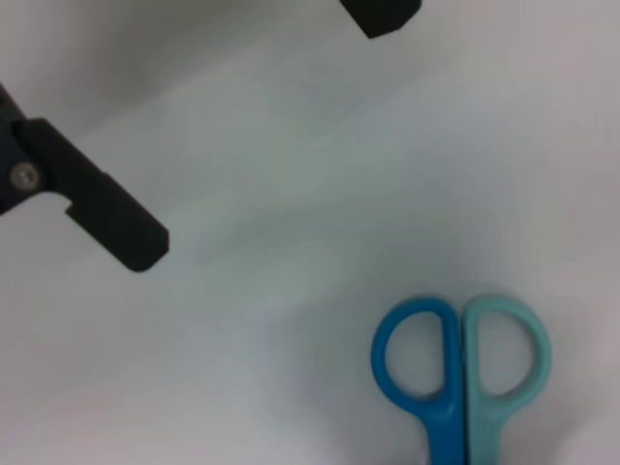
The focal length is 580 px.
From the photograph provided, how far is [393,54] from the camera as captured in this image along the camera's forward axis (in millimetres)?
203

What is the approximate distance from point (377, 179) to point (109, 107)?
0.097 meters

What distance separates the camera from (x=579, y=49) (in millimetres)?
200

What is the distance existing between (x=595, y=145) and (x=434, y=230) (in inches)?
2.39

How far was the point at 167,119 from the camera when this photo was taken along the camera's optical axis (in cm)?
20.7

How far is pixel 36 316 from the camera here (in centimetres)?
20.8

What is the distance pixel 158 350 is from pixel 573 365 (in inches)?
5.59

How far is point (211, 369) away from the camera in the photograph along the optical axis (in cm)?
20.6

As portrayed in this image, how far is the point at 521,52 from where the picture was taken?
0.201m

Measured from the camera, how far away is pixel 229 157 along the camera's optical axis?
20.5 cm

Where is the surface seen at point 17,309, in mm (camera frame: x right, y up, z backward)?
(-105, -27, -208)

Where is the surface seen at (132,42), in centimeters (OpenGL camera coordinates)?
(-6.4, 6.7, -20.7)

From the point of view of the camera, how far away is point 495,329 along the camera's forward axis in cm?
20.2

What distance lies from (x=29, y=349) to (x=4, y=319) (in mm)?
14

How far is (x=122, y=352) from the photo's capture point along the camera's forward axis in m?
0.207

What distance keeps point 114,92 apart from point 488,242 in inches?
5.51

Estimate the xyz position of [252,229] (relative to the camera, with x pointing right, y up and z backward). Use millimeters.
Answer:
(-22, 2, -205)

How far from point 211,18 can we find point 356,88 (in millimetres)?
56
